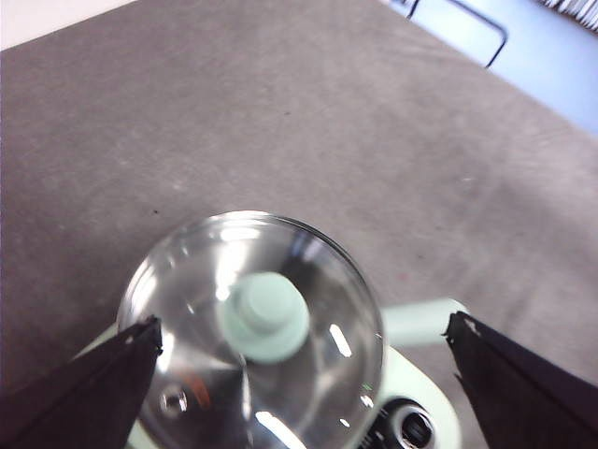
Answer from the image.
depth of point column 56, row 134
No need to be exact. Approximately 18 in.
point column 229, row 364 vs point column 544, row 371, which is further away Point column 229, row 364, it's more distant.
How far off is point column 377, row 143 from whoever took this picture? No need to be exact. Point column 377, row 143 sits about 23 in away.
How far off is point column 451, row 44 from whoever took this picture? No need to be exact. That's 30 in.
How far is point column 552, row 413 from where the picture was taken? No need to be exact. The depth is 3 in.
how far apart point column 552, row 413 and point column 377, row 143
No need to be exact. approx 20 in
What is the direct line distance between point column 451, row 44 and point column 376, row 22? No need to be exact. My estimate is 6 in.
